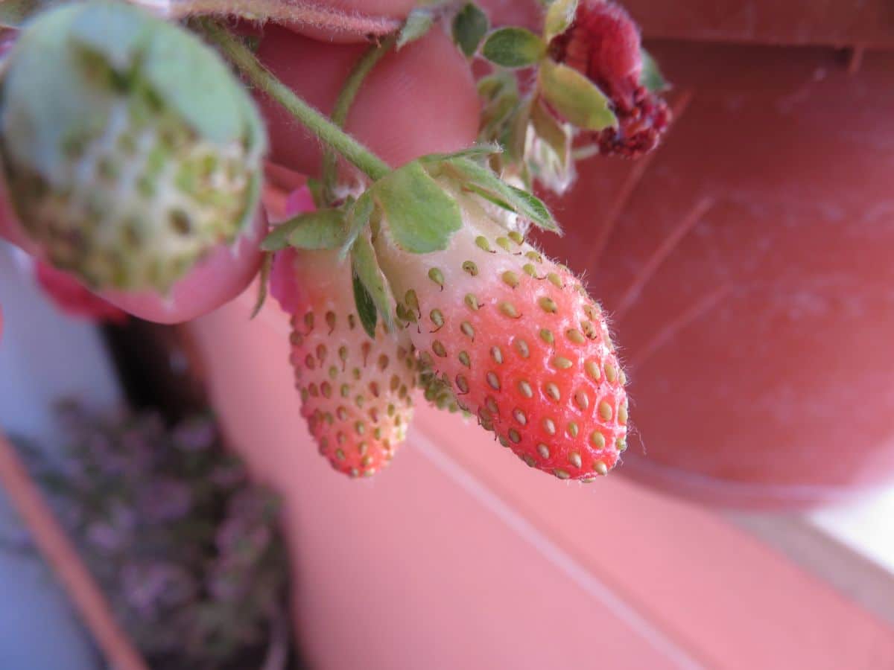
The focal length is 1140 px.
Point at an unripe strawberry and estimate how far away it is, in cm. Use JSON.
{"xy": [515, 342], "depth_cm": 8.5}
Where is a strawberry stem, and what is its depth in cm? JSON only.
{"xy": [293, 101], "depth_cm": 8.7}
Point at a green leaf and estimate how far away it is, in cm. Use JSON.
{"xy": [505, 193], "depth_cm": 8.6}
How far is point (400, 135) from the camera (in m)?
0.105
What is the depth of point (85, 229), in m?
0.063
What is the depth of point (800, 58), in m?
0.103
